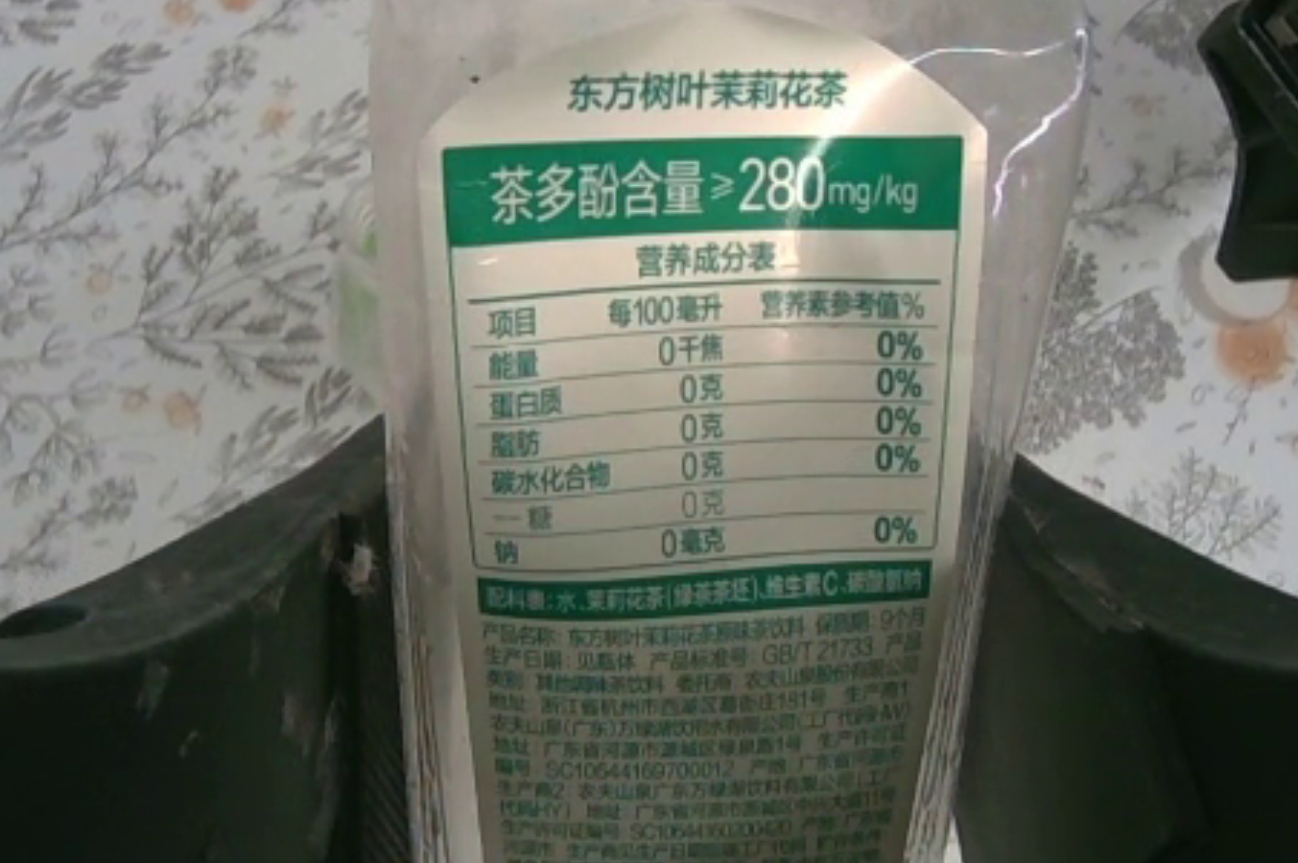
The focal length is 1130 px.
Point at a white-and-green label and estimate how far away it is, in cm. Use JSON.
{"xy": [706, 222], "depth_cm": 8.5}
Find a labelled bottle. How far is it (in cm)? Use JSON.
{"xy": [732, 41], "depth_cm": 8.3}
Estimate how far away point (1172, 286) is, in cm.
46.9
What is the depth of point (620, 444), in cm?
8.8
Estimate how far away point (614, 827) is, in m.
0.10
